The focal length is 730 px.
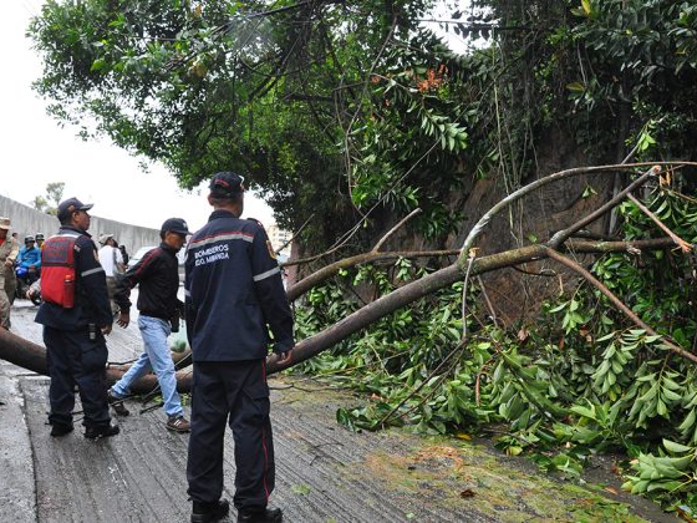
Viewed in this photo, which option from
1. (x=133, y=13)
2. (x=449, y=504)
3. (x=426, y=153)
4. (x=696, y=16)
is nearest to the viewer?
(x=449, y=504)

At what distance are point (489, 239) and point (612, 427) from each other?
16.3 feet

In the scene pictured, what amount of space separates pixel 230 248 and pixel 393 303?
2487mm

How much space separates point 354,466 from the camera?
527 cm

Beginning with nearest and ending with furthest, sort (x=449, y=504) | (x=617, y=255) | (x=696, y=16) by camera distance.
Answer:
(x=449, y=504) < (x=696, y=16) < (x=617, y=255)

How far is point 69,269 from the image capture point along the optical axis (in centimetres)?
577

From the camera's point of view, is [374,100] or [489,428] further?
[374,100]

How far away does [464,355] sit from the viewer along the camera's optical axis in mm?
7153

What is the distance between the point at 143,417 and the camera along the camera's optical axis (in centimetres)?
652

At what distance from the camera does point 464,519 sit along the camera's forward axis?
424 cm

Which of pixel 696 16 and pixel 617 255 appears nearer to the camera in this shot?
pixel 696 16

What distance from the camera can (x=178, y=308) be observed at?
257 inches

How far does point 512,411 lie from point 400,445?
3.07ft

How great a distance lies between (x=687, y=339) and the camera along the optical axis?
6.21 m

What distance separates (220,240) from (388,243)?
886cm

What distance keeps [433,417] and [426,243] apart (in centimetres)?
518

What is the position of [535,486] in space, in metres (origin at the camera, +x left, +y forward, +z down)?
(-1.26, 4.89, 1.51)

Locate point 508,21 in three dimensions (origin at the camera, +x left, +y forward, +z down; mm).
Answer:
(-1875, 8516, -2807)

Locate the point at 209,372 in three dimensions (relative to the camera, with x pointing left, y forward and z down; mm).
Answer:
(796, 4202, 639)

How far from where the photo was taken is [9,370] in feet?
28.1

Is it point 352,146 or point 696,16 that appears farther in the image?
point 352,146

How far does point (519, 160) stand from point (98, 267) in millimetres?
5526

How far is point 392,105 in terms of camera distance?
8.98 meters
